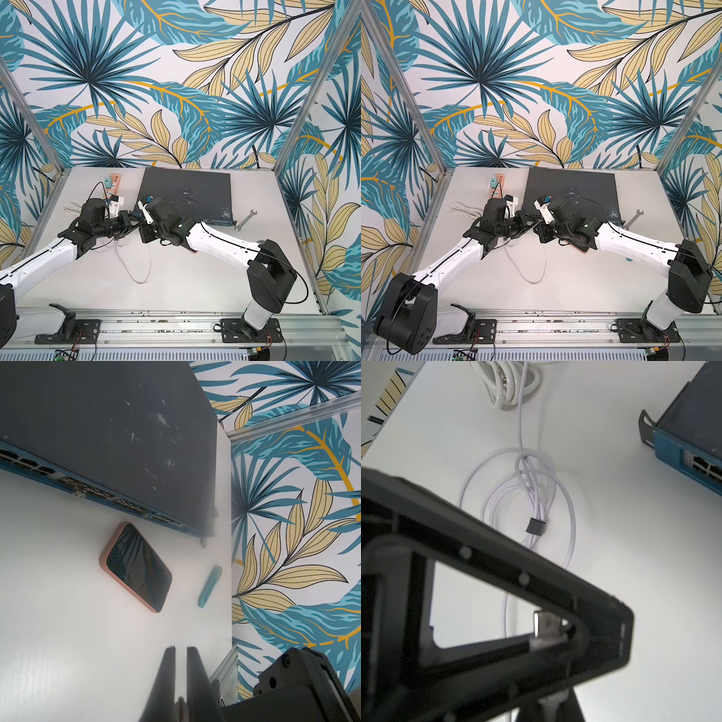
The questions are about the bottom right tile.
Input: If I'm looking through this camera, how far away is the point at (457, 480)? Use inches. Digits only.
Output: 14
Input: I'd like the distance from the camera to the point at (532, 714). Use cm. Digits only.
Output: 8
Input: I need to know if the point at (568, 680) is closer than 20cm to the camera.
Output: Yes
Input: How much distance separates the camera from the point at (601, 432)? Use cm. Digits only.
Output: 30
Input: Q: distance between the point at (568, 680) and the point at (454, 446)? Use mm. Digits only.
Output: 359
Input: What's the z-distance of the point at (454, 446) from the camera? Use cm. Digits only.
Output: 38
